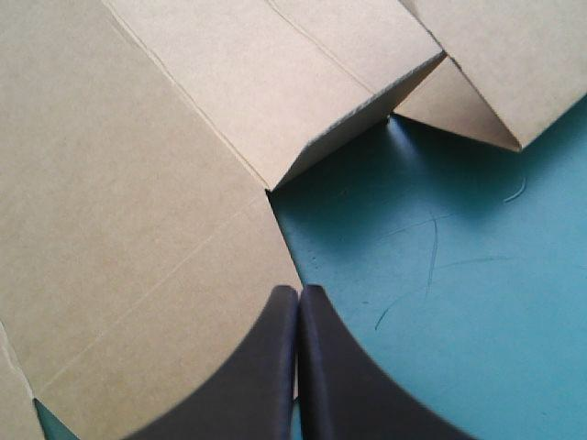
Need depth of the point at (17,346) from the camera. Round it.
11 inches
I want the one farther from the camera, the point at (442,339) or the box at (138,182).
the box at (138,182)
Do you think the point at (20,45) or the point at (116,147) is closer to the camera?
the point at (116,147)
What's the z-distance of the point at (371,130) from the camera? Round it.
12 inches
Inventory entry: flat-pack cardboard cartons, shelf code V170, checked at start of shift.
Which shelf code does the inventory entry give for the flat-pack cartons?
The entry gives the shelf code as V170.
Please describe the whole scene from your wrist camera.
Brown cardboard with creases and folded flaps covers the left and top of my view. A teal surface with thin curved marks shows on the right, and the dark fingers of my gripper reach up from the bottom edge with their tips together.
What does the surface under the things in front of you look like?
It is a smooth teal surface with a few thin, dark, curved marks on it.
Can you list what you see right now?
I see creased brown cardboard with folded flaps, a teal surface with some thin marks, and the dark tips of my gripper.
